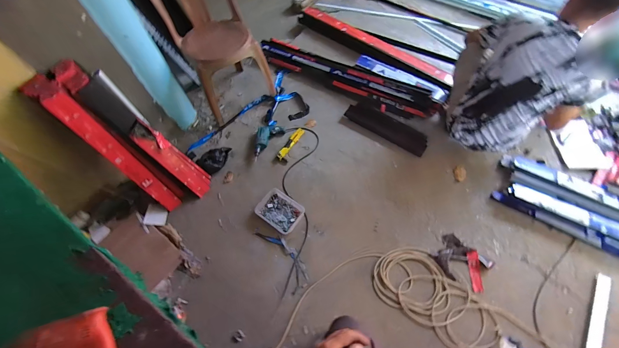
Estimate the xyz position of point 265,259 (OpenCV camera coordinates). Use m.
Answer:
(-0.216, 0.420, 1.296)

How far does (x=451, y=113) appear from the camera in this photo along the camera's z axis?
4.641 ft

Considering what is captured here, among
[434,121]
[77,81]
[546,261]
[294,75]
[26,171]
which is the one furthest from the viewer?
[294,75]

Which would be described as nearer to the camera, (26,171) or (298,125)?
(26,171)

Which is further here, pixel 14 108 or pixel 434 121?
pixel 434 121

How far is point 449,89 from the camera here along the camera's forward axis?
63.28 inches

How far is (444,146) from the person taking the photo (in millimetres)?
1551

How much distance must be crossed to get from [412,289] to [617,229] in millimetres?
1038

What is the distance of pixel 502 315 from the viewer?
1.147 metres

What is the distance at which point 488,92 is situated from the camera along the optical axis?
1.207 metres

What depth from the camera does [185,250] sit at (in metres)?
1.285

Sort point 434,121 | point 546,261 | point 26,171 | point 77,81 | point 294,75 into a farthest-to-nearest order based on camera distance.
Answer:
point 294,75 > point 434,121 > point 546,261 > point 26,171 > point 77,81

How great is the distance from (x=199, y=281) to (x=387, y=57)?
5.811ft

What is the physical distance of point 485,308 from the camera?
116.2cm

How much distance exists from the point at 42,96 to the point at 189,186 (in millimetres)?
655

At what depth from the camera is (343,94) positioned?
1735 millimetres

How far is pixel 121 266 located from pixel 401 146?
4.624ft

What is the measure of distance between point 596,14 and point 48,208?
206.1 centimetres

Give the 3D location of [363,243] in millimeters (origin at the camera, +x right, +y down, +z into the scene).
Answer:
(272, 350, 1323)

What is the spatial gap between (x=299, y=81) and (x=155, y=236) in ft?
4.291

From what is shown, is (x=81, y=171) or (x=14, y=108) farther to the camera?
(x=81, y=171)

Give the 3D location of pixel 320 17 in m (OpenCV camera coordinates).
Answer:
(0.080, -1.170, 1.965)

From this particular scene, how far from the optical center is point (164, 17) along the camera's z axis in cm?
134.7
